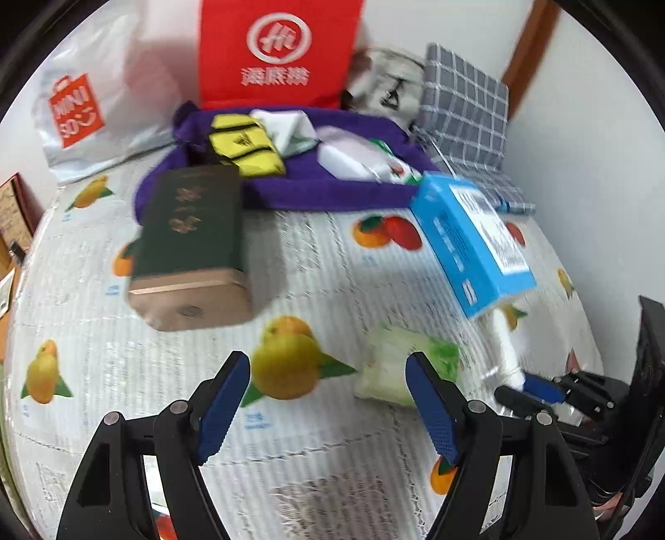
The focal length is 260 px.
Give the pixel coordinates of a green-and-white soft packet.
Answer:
(399,366)

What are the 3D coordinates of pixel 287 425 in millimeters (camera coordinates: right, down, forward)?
(-28, 93, 156)

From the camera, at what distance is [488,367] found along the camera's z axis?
20.6 cm

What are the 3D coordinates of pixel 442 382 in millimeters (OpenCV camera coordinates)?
(43, 36, 86)

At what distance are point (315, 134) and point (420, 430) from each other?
0.337 m

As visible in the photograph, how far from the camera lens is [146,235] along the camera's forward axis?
0.137 metres

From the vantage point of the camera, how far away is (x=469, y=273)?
0.708 feet

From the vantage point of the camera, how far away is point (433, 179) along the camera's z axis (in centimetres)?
24.3

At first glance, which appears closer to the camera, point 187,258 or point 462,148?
point 187,258

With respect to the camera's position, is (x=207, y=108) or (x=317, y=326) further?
(x=207, y=108)

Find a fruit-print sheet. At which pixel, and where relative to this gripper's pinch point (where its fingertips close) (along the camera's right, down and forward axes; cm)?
[333, 258], offset (0.5, -6.3, 10.4)

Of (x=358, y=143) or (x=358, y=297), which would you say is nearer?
(x=358, y=297)

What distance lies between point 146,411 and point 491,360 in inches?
11.95

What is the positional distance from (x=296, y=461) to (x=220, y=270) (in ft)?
0.437

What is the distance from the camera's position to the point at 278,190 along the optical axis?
224 mm

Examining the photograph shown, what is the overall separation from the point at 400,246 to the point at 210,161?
21.7 cm

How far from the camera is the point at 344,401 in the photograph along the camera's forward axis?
0.563ft

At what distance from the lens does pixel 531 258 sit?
0.322m

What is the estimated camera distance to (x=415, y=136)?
0.357m
